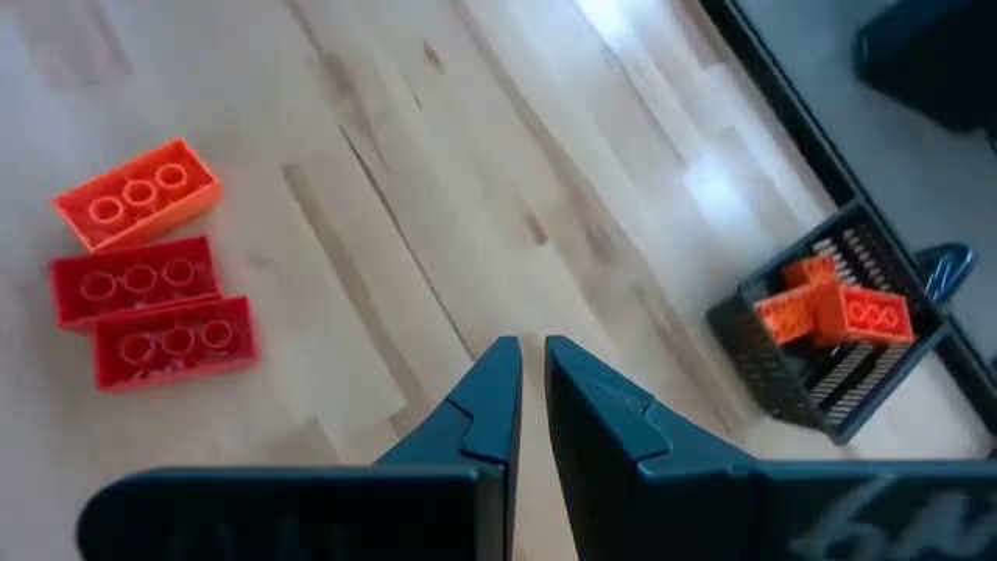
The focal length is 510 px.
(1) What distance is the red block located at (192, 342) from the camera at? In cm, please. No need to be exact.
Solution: Depth: 23 centimeters.
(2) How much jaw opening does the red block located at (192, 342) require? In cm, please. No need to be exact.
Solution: Somewhere near 3 centimeters.
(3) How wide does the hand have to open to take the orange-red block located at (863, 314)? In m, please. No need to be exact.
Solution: I'd put it at 0.04 meters.
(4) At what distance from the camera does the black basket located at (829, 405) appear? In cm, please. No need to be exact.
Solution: Around 33 centimeters.
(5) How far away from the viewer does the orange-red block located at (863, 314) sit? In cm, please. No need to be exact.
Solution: I'd say 34 centimeters.
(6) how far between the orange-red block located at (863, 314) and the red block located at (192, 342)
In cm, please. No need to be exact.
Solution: Looks like 41 centimeters.
